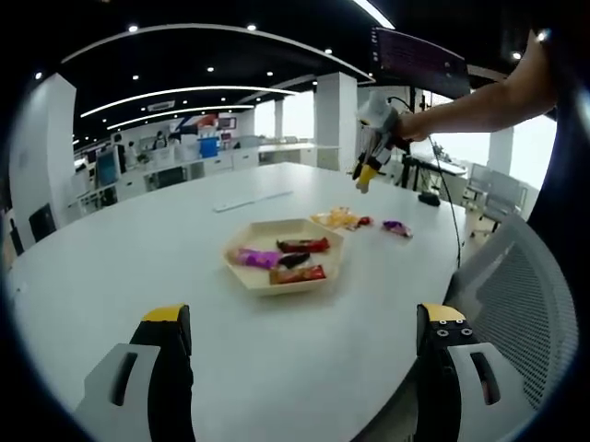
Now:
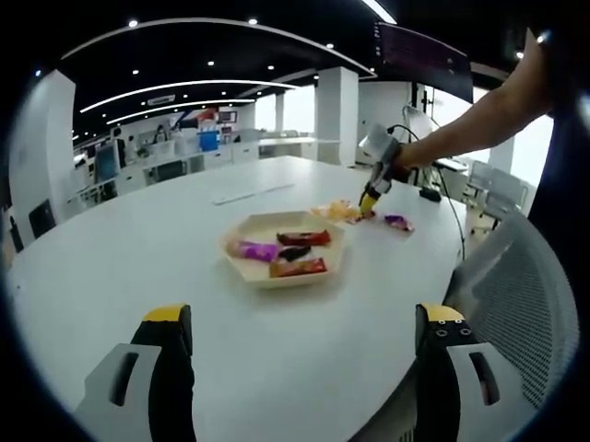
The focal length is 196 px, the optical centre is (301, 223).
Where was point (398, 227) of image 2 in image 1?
[397, 233]
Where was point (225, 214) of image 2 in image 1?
[225, 221]
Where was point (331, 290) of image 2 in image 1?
[330, 296]
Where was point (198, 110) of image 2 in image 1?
[198, 117]
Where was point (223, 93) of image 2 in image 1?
[222, 99]
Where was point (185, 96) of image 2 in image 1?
[185, 102]
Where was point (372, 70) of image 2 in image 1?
[371, 75]
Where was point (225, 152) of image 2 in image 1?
[225, 158]
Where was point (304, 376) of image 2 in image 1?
[304, 380]
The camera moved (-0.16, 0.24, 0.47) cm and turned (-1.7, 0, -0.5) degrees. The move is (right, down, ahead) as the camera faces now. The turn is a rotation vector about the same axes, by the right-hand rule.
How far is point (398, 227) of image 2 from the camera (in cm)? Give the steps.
In image 1: (397, 233)
Lens distortion: too large to triangulate
Depth ≈ 42.6 cm
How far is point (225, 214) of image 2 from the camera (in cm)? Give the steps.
In image 1: (225, 221)
Lens distortion: small
Without the rotation = (225, 221) rotated by (1.7, 0, 0.5) degrees = (225, 215)
Disparity in y = 215 − 214 = 1 px, too small to triangulate
Depth ≈ 48.7 cm
